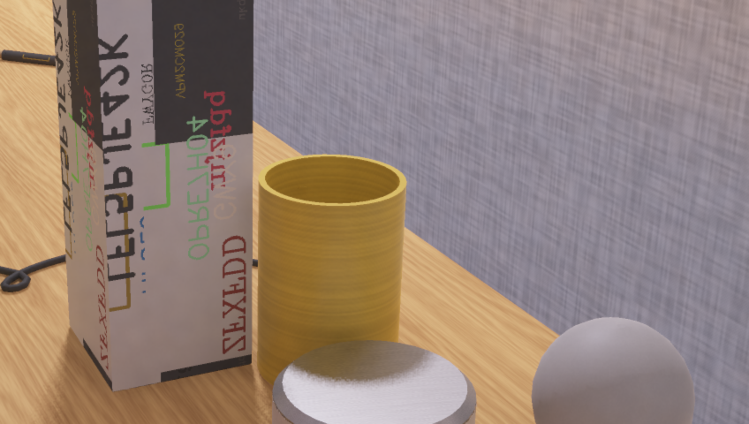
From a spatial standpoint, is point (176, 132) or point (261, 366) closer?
point (176, 132)

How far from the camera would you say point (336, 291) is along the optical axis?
22.61 inches

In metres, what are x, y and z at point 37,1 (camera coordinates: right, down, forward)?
(-0.342, -0.214, 1.312)

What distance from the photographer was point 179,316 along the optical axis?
0.59 metres

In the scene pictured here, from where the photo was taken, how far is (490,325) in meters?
0.67

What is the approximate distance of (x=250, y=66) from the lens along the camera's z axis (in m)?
0.57

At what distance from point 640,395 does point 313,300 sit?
0.501ft

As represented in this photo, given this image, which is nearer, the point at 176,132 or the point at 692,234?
the point at 176,132

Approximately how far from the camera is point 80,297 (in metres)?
0.62

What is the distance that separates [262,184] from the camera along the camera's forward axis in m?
0.58

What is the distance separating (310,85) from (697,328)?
24.06 inches

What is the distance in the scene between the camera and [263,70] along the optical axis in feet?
4.91

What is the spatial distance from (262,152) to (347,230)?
355mm

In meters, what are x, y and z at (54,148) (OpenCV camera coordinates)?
(-0.222, -0.044, 0.898)

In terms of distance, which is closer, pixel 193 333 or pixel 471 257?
pixel 193 333

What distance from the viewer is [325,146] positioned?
1381mm

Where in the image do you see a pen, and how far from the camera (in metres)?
(27, 57), 1.092 metres

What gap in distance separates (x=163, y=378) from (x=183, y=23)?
167 mm
